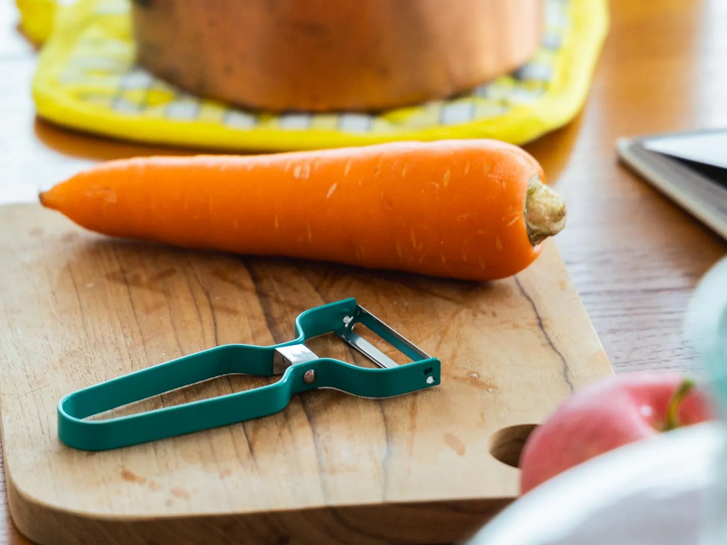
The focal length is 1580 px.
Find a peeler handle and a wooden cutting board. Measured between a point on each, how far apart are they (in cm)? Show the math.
Peeler handle: pixel (175, 414), depth ≈ 52.5 cm
Wooden cutting board: pixel (275, 455), depth ≈ 52.2 cm
Difference across the image ≈ 3.6 cm
Depth difference = 52.5 − 52.2 = 0.3 cm
Distance = √(difference across the image² + depth difference²) = √(3.6² + 0.3²) = 3.6 cm
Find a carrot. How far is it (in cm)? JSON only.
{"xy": [335, 205], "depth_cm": 62.8}
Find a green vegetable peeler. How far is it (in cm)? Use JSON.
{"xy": [246, 363], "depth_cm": 56.2}
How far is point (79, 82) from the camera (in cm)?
80.7
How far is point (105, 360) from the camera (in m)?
0.579
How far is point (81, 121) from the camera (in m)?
0.776
